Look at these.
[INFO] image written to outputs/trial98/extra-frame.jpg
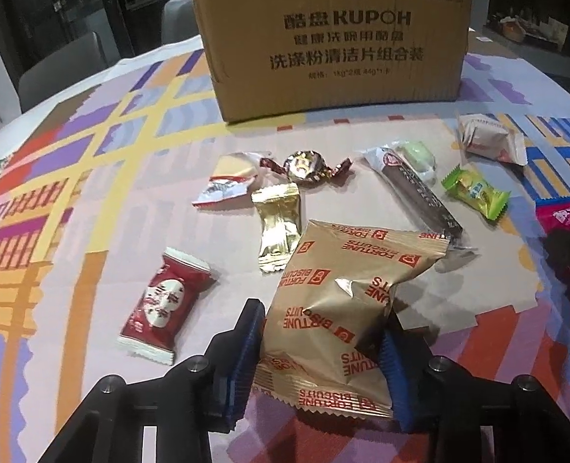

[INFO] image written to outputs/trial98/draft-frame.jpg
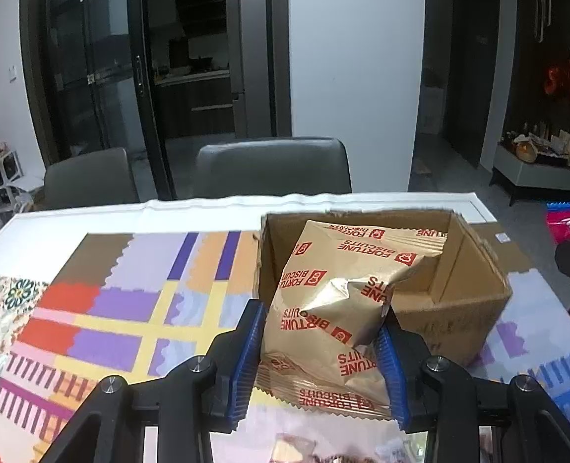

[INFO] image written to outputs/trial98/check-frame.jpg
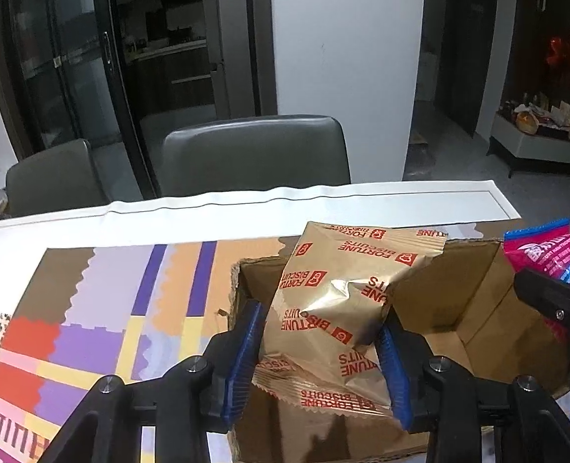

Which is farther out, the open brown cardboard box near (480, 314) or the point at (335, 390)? The open brown cardboard box near (480, 314)
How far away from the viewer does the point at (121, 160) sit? ~147.5 centimeters
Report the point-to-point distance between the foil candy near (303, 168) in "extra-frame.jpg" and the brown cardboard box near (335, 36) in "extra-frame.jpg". ~11.7 centimeters
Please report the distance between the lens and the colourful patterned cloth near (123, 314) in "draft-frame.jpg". ~42.4 centimeters
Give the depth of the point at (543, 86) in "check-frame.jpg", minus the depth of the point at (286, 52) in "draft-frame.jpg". 40.9 centimeters
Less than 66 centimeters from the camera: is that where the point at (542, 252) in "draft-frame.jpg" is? Nope
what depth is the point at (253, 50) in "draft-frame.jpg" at ~127.7 centimeters
